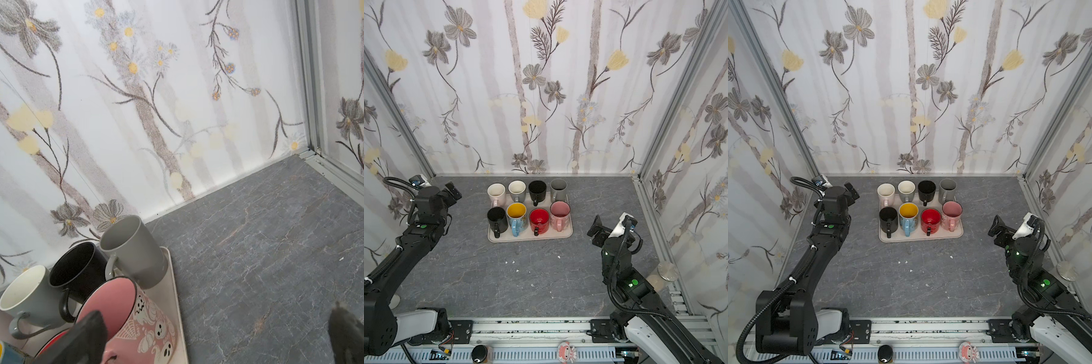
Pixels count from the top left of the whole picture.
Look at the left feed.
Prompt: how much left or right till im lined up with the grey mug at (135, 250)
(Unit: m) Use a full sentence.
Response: Measured sideways from the fingers, the position of the grey mug at (135, 250) is 0.138 m left.

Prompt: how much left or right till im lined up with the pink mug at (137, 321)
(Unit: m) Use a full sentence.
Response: Measured sideways from the fingers, the position of the pink mug at (137, 321) is 0.096 m left.

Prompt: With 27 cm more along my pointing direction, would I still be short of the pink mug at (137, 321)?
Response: no

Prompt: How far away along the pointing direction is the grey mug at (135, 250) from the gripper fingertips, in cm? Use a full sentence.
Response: The grey mug at (135, 250) lies ahead of the gripper tips, along the gripper axis, by 24.7 cm.

